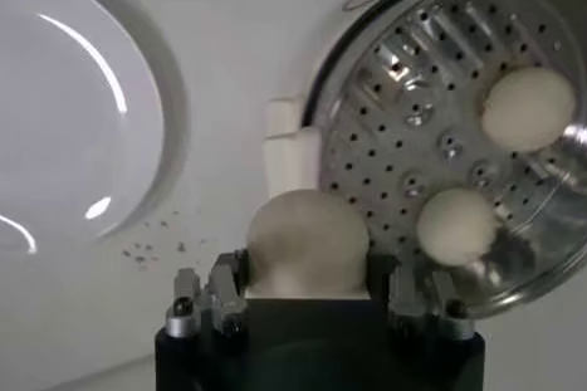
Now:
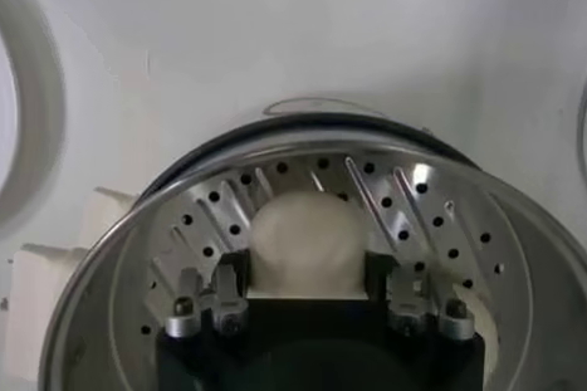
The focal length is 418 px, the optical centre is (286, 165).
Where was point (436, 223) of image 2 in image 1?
[507, 30]
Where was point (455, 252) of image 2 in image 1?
[524, 47]
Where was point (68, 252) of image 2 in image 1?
[293, 132]
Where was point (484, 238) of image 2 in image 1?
[541, 29]
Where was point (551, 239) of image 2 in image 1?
out of view
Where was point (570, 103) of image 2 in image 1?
out of view
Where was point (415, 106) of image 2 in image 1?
out of view
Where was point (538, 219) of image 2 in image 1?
out of view
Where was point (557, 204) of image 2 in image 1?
hidden
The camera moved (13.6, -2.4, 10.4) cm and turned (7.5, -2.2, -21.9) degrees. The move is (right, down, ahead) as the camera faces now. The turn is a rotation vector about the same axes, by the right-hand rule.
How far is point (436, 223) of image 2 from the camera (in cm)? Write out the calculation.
Same point in image 1: (507, 30)
Lens distortion: small
With the camera's turn undone = (507, 30) rotated by (-7.5, 2.2, 21.9) degrees = (548, 179)
Disparity in x = 548 - 436 = 112 px
Pixels from centre = 548 - 286 = 262 px
Depth = (focal length * move right - pixels from centre * move ahead) / disparity = (418 * 13.6 - 262 * 10.4) / 112 = (5684.8 - 2724.8) / 112 = 2960 / 112 = 26.4 cm
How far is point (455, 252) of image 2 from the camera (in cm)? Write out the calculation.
Same point in image 1: (524, 47)
Lens distortion: small
With the camera's turn undone = (524, 47) rotated by (-7.5, 2.2, 21.9) degrees = (559, 201)
Disparity in x = 559 - 455 = 104 px
Pixels from centre = 559 - 286 = 273 px
Depth = (focal length * move right - pixels from centre * move ahead) / disparity = (418 * 13.6 - 273 * 10.4) / 104 = (5684.8 - 2839.2) / 104 = 2845.6 / 104 = 27.4 cm
